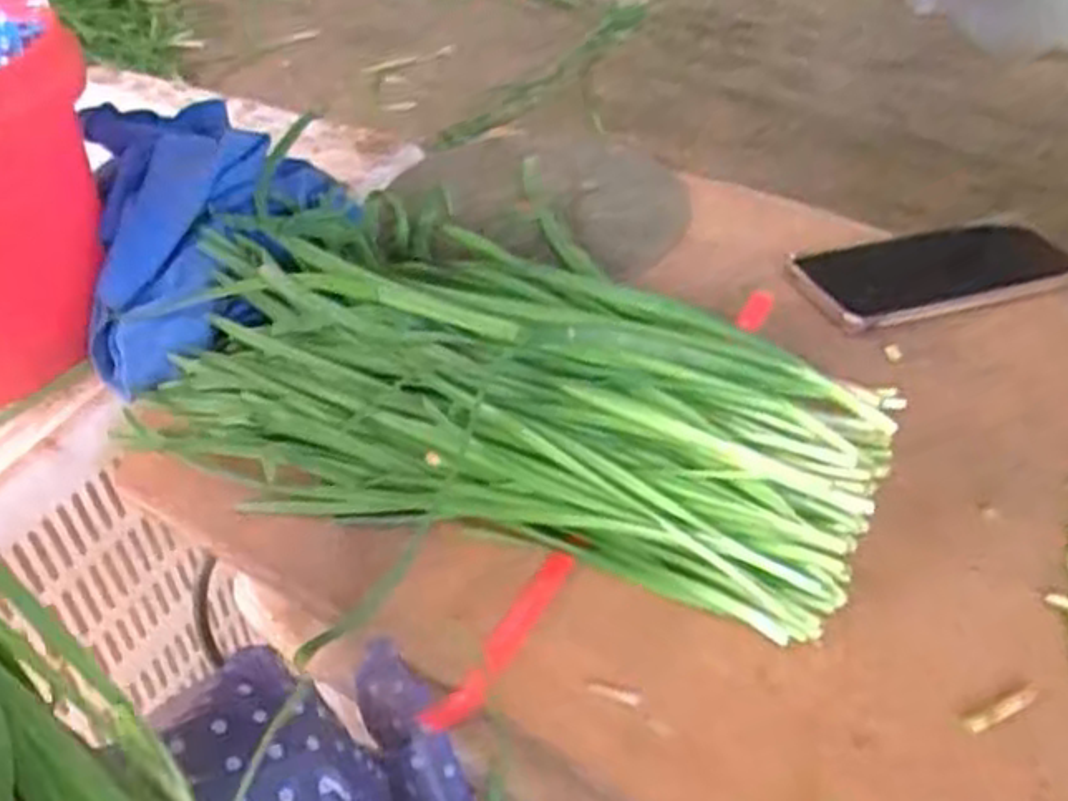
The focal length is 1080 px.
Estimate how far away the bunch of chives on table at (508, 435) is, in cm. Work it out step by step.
Endpoints: (185, 357), (865, 533)
Real size: about 36.6 cm
Apparent size = sqrt((865 - 185)^2 + (533 - 357)^2) = 702 px
Depth = focal length * real size / apparent size = 1080 * 36.6 / 702 = 56.3 cm
